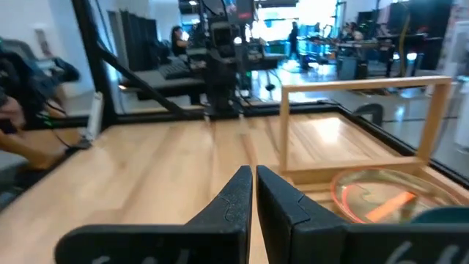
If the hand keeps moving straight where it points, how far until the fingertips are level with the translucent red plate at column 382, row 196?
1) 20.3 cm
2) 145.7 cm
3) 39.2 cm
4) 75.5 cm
1) 20.3 cm
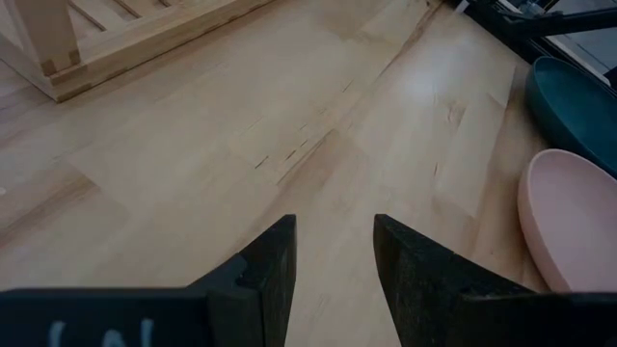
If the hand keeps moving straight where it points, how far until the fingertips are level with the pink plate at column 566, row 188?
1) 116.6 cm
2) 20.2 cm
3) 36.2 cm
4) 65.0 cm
2) 20.2 cm
